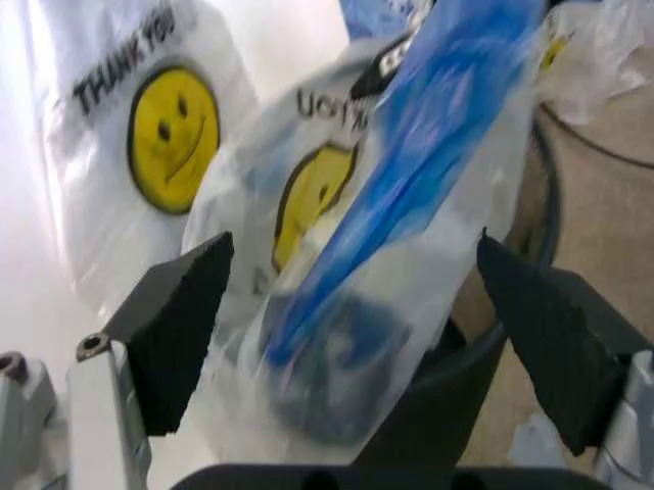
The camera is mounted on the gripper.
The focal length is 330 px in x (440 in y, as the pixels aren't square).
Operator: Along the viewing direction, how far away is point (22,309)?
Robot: 285 millimetres
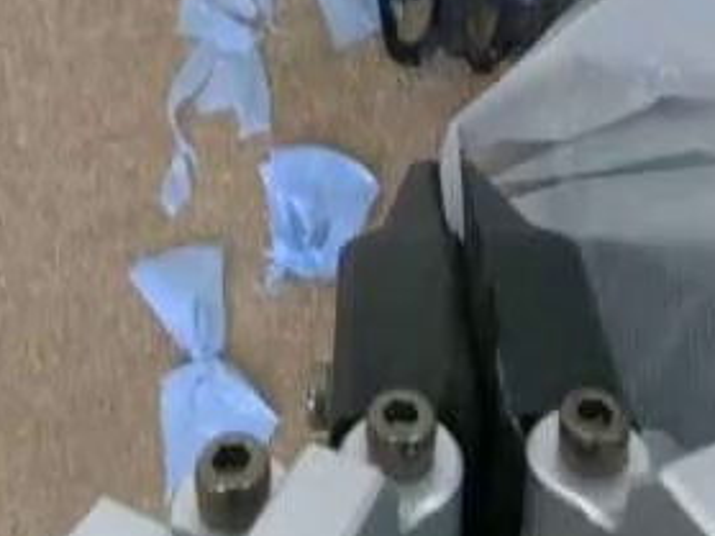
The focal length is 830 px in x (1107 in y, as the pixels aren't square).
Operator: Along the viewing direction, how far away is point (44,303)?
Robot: 429 millimetres
